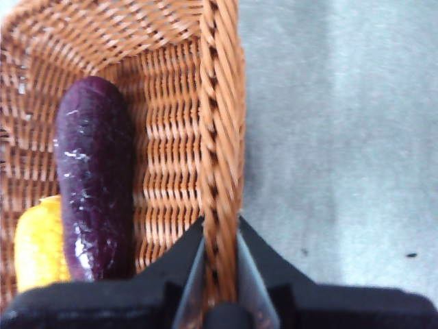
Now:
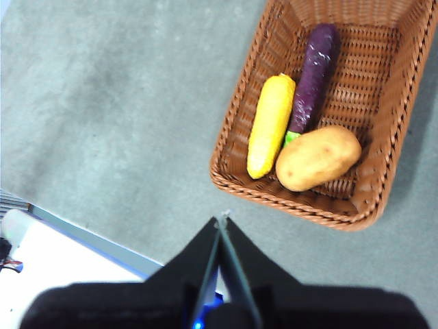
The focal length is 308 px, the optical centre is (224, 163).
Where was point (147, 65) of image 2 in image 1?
out of view
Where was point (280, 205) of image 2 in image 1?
out of view
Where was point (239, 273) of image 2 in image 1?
on the gripper
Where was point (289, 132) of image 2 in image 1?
hidden
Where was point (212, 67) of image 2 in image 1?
out of view
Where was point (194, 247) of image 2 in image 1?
on the gripper
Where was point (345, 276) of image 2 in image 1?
out of view
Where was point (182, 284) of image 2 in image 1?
on the gripper
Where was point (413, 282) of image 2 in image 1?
out of view
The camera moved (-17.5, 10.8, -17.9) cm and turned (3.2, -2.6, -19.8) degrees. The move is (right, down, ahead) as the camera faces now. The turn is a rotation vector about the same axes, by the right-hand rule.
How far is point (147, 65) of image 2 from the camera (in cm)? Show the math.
In image 1: out of view, so can't triangulate
Estimated depth ≈ 54.2 cm
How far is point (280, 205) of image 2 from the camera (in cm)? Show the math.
In image 1: out of view, so can't triangulate
Estimated depth ≈ 32.7 cm
